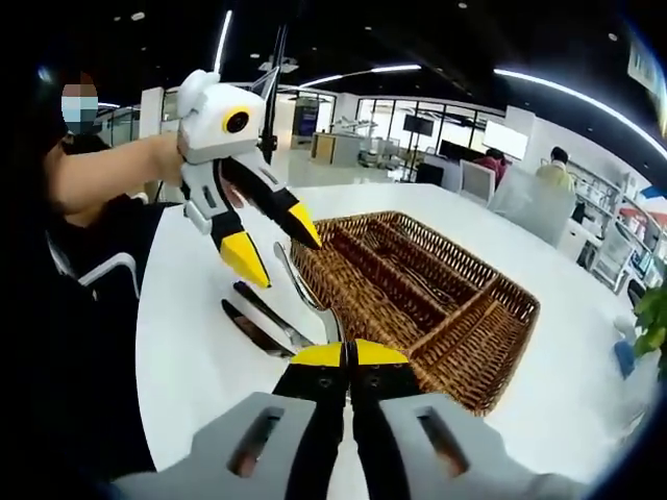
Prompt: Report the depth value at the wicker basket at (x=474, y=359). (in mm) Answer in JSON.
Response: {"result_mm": 205}

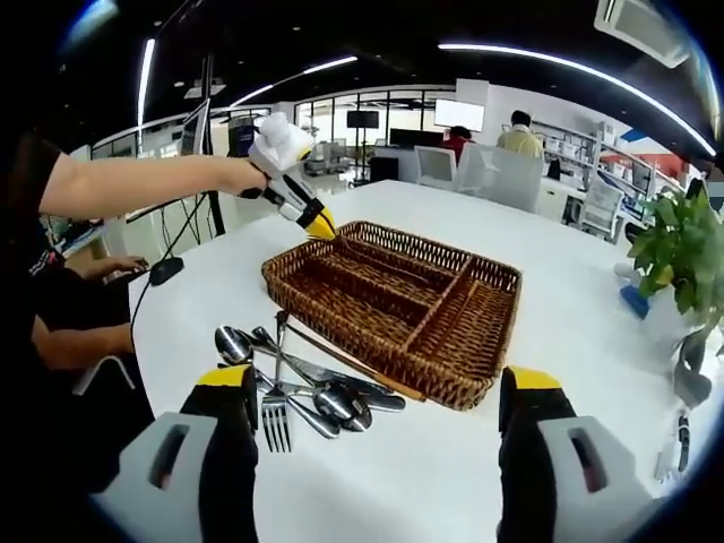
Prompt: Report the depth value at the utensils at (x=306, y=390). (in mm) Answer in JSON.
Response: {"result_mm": 220}

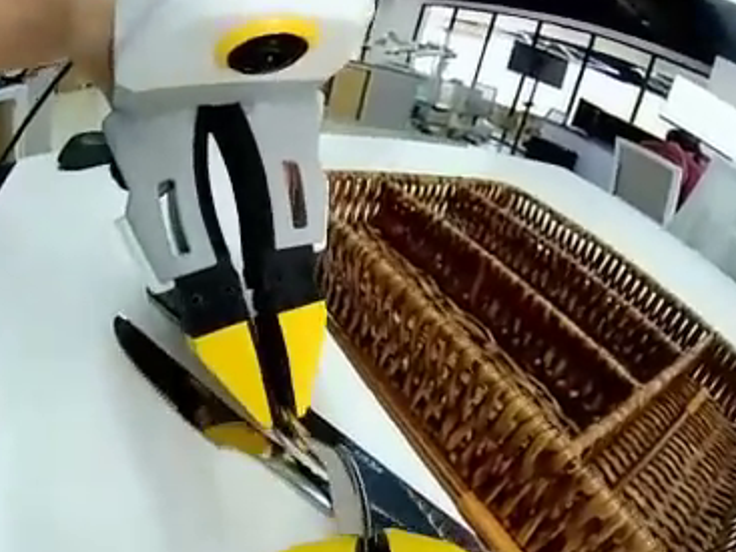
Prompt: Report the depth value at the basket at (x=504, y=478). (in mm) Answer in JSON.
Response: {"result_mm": 143}

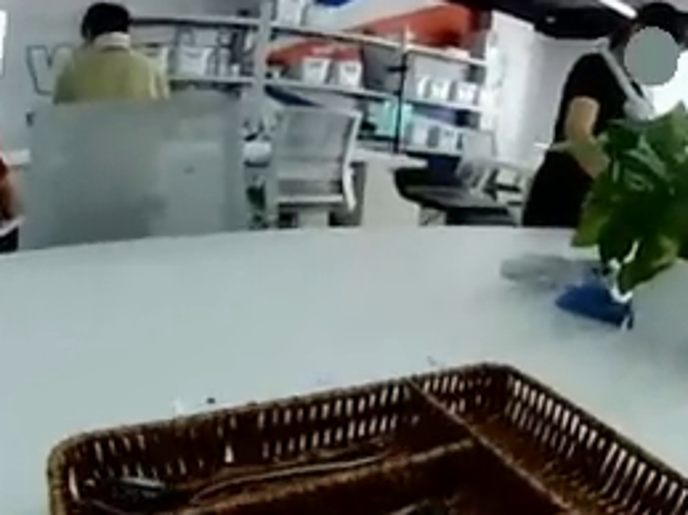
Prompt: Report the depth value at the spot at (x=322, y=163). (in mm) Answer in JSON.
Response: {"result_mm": 2768}

